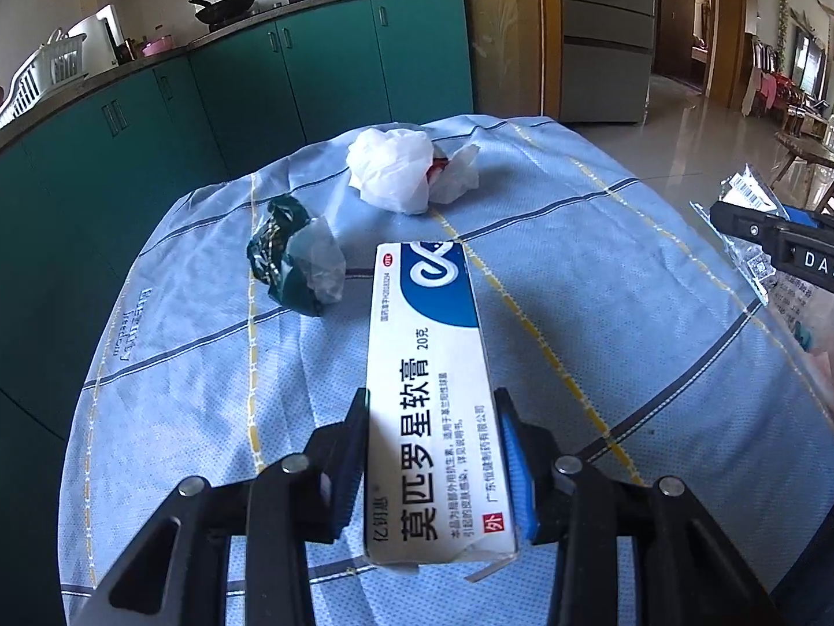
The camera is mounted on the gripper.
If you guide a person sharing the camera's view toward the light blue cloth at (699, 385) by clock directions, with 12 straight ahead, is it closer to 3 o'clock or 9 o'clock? 3 o'clock
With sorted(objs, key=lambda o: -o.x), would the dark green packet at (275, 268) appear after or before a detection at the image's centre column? after
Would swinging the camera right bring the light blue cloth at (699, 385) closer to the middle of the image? yes
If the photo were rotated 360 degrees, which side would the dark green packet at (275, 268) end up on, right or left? left
